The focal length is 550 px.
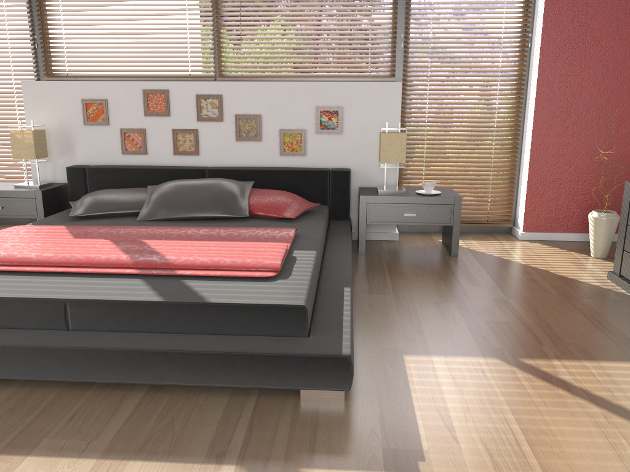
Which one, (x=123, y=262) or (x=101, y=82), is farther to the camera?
(x=101, y=82)

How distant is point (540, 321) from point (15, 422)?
2295 millimetres

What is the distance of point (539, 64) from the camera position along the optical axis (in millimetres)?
4015

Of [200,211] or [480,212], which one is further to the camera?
[480,212]

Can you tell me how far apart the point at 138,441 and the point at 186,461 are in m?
0.20

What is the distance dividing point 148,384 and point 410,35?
10.8 ft

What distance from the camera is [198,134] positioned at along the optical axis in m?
4.19

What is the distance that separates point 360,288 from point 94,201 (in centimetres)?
183

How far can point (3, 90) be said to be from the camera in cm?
454

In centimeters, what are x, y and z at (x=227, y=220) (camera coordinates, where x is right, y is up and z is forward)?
(-56, 10, 348)

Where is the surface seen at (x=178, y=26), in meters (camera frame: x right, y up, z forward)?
(-1.08, 1.67, 4.34)

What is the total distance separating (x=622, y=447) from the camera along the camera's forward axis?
1699 millimetres

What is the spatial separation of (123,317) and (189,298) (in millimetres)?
254

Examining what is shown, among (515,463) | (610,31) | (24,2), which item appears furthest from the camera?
(24,2)

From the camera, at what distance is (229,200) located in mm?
3507

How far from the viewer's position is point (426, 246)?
410cm

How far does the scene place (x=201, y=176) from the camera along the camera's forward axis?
13.4 ft

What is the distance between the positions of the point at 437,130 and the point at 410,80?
1.47 feet

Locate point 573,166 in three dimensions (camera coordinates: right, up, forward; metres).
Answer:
(1.98, 0.53, 4.17)

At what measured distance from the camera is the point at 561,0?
12.8 ft

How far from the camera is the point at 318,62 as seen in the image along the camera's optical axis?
427cm

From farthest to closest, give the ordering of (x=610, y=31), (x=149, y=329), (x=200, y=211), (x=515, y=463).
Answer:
(x=610, y=31) > (x=200, y=211) > (x=149, y=329) > (x=515, y=463)

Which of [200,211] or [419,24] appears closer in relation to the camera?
[200,211]
